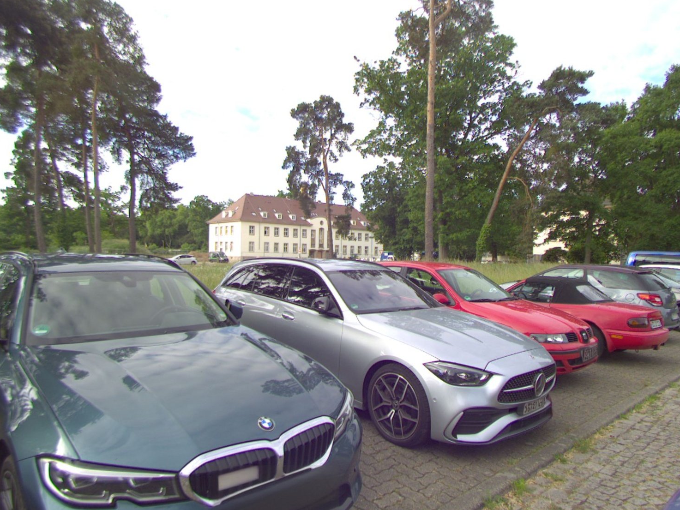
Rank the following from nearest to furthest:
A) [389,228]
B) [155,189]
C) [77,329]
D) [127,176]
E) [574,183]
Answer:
[77,329] → [127,176] → [155,189] → [574,183] → [389,228]

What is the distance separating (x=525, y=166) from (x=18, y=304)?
49607mm

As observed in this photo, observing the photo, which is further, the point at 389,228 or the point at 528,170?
the point at 389,228

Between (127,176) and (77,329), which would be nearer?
(77,329)

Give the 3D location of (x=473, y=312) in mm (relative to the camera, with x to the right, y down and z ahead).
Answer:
(1474, 613, 5089)

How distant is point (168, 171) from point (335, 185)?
867 inches

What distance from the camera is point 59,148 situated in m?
40.7

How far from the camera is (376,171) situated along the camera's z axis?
76.3 m

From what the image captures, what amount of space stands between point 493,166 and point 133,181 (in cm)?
3647

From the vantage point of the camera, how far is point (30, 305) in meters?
3.10

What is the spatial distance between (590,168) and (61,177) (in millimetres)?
60118

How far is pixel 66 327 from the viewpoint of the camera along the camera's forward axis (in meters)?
3.71

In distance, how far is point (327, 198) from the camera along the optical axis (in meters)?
58.4

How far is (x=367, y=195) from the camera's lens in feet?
261

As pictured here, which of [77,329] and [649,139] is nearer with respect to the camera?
[77,329]

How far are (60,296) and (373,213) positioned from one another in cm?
7017

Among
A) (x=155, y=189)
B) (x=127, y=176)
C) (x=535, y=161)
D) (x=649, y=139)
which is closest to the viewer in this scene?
(x=127, y=176)

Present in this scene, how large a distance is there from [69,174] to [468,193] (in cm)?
4210

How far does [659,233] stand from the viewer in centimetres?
5873

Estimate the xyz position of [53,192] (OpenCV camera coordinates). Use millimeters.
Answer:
(-30871, -6487, 48604)

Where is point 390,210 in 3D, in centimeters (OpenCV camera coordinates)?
(827, -706, 7597)

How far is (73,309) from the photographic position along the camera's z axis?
12.4 ft

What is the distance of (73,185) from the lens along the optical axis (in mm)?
45797
